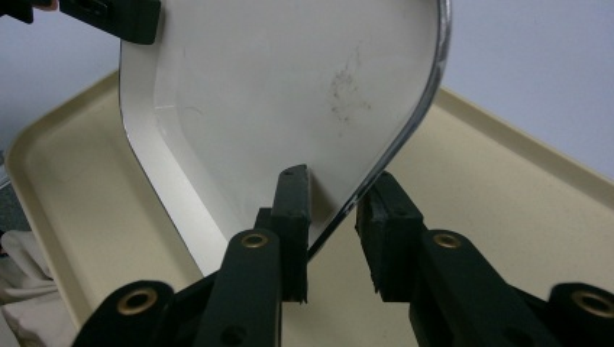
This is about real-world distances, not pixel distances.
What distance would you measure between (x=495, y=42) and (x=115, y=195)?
313 millimetres

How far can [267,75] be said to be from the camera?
0.115m

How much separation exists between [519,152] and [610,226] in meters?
0.058

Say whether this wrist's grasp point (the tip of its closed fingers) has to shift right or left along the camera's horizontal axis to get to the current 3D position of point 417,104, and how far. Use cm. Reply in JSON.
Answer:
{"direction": "right", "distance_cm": 1.7}

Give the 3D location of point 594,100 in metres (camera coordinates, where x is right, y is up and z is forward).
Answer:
(0.195, 0.049, 0.212)

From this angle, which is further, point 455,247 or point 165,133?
point 165,133

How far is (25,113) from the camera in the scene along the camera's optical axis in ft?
0.922

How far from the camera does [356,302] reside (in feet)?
0.551

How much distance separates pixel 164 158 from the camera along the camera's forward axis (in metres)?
0.179

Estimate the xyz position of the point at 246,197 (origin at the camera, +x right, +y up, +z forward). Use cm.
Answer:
(-2.5, -1.0, 13.0)

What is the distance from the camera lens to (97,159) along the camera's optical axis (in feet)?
0.791

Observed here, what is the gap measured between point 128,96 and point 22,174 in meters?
0.144

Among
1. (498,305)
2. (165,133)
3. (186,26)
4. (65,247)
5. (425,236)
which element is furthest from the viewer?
(65,247)

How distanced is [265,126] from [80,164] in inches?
7.95

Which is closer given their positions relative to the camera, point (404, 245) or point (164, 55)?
point (404, 245)

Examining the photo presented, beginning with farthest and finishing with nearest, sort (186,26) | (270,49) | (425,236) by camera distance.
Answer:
(186,26), (270,49), (425,236)

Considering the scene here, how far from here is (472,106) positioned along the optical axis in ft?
0.677

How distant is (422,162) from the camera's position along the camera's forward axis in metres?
0.204

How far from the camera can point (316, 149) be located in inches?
3.82

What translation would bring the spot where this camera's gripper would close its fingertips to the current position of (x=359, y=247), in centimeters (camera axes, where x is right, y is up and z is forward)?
(2.2, -3.7, 7.0)

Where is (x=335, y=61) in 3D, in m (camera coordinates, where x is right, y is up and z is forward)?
(0.008, 0.032, 0.091)

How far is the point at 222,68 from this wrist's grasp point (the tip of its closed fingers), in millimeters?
74

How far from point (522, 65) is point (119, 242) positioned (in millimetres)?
312

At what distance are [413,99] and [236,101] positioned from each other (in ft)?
0.264

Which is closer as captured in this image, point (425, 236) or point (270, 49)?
point (425, 236)

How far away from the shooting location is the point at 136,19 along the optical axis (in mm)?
150

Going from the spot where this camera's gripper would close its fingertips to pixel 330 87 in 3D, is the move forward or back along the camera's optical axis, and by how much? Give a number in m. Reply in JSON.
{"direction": "back", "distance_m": 0.020}
